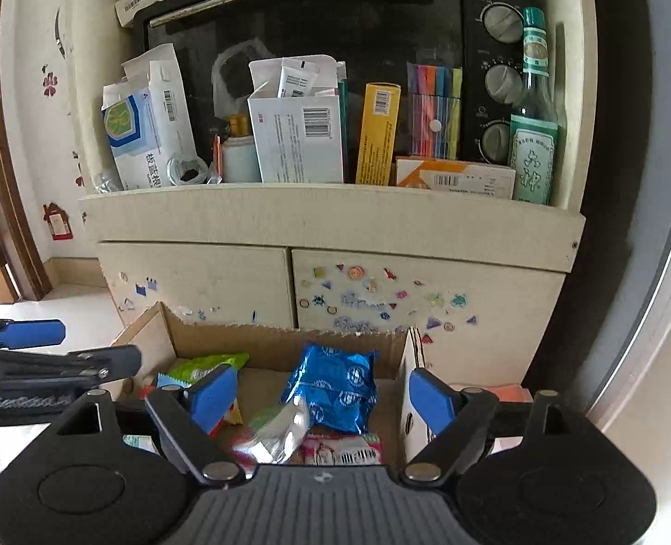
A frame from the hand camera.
In the real scene, the blue foil packet at <337, 386> and the spot at <409, 73> are separated by 30.1 cm, point to point.
In the depth comparison of the spot at <205, 99> and the spot at <427, 205>, the closer one is the spot at <427, 205>.
The spot at <49, 289> appears at a camera distance of 103.5 cm.
Out of the spot at <409, 73> and the spot at <498, 529>, closest to the camera is the spot at <498, 529>.
The camera sees the blue foil packet at <337, 386> at a depth of 29.1 cm.
The camera depth at the spot at <306, 10> is 27.4 cm.
Seen from the camera, the spot at <600, 210> lies at a depth of 30.0 cm.
